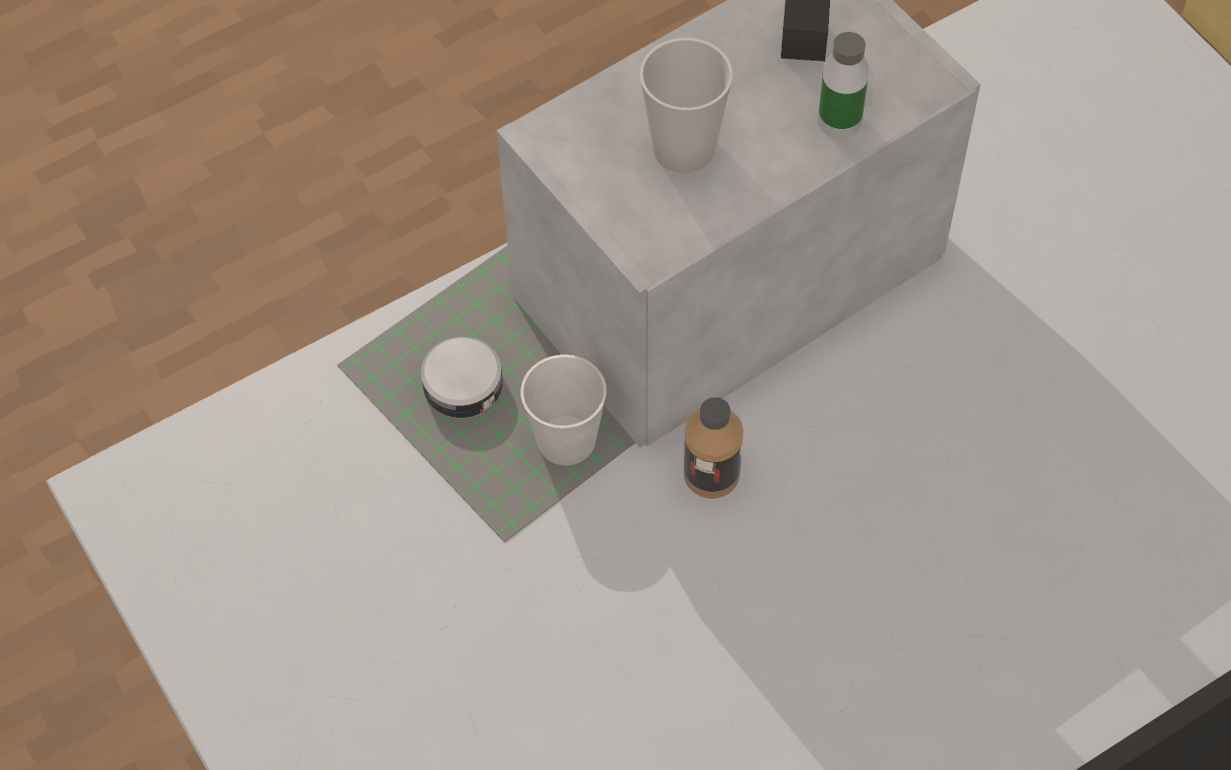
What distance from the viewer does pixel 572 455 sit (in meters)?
2.21

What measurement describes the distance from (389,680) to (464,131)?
5.430 ft

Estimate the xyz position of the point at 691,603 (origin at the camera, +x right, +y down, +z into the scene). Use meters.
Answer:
(0.077, 0.220, 2.149)

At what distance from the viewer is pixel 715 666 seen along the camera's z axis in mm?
2113

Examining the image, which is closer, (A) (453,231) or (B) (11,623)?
(B) (11,623)

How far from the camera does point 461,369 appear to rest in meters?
2.25

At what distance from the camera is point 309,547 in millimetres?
2187

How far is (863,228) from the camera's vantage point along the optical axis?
218.2cm

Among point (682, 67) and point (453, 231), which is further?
point (453, 231)

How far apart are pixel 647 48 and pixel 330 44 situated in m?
1.66

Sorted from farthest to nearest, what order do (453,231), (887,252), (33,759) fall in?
1. (453,231)
2. (33,759)
3. (887,252)

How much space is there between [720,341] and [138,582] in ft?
2.10

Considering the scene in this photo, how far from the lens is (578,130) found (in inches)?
82.41

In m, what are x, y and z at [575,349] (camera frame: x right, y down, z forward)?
(-0.042, -0.037, 2.251)

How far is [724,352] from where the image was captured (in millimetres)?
2193

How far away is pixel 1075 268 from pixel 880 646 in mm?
515

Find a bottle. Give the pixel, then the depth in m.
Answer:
(713,449), 2.132 m

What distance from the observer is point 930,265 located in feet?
7.73

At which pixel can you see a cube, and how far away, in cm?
[805,30], 209.9 cm
